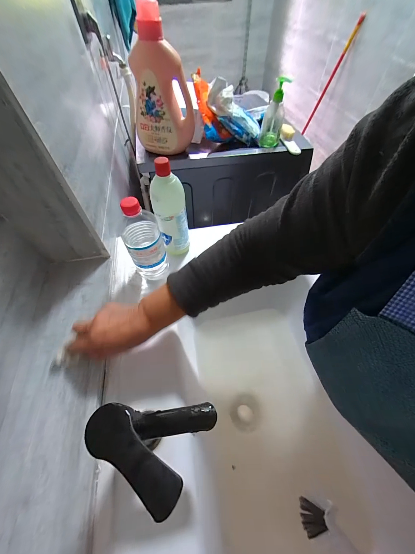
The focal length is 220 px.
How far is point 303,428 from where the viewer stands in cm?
41.0

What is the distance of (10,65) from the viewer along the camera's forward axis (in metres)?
0.241

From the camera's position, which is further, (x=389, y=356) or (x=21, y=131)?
(x=21, y=131)

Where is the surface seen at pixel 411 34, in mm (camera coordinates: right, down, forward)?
(974, -1153, 1034)

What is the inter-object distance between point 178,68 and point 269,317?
2.129 ft

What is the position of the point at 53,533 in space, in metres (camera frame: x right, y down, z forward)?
(-0.171, 0.285, 0.241)

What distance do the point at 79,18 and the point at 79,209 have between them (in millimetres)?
508

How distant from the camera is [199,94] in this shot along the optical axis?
646 mm

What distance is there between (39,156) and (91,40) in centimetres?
53.0

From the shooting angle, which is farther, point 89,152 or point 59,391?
point 89,152

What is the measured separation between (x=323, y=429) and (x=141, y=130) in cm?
84.8

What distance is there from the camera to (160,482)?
0.173m

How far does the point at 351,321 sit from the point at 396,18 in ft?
5.265

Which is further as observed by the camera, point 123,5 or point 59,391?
point 123,5

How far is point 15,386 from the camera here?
318 mm

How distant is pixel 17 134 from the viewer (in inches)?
10.59

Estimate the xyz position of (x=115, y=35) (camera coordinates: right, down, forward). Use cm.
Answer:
(-41.2, -108.1, 97.3)

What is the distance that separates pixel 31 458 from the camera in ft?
0.903

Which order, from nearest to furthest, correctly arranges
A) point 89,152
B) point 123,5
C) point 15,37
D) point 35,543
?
point 35,543 → point 15,37 → point 89,152 → point 123,5

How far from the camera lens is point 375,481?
1.082 feet

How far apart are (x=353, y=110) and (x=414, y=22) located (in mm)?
370

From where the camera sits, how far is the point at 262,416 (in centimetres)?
43.6

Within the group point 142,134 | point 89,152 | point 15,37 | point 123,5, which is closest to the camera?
point 15,37
